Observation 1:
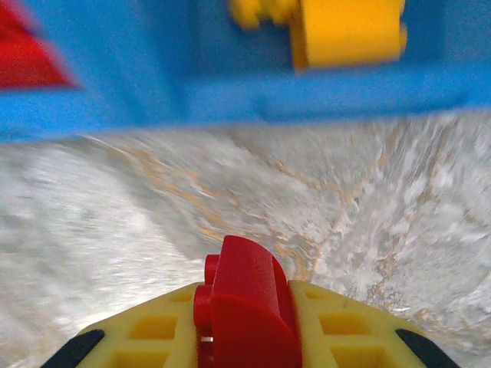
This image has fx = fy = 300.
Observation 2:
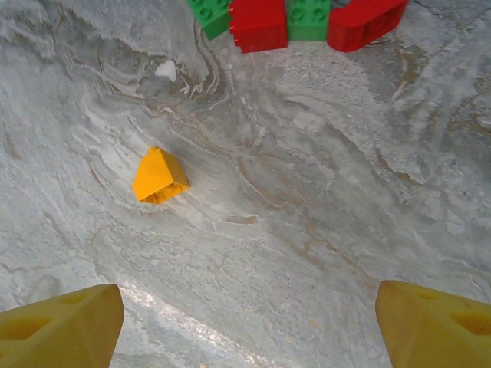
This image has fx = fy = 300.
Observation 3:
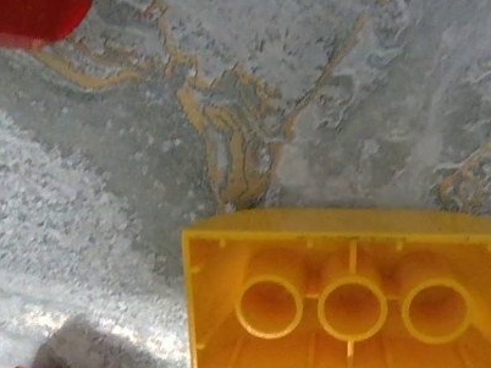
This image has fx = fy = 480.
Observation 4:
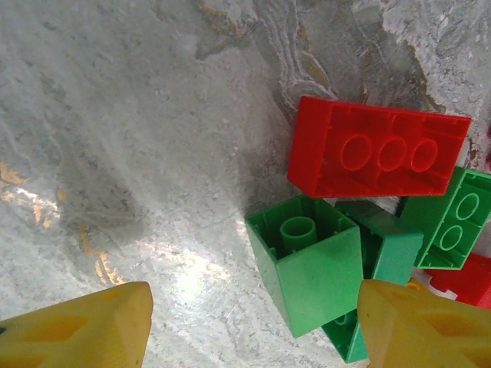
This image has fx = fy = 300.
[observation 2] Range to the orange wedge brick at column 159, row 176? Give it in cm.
It's about 21.7 cm away.
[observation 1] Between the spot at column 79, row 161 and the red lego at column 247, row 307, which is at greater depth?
The spot at column 79, row 161 is deeper.
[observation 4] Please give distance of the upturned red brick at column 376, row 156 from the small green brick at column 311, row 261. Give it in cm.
About 4.4 cm, straight-line.
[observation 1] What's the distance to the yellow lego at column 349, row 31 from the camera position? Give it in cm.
11.9 cm or so.
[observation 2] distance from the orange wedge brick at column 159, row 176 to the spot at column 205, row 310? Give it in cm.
That's roughly 10.7 cm.
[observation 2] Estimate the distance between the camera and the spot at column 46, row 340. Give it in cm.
The depth is 6.1 cm.
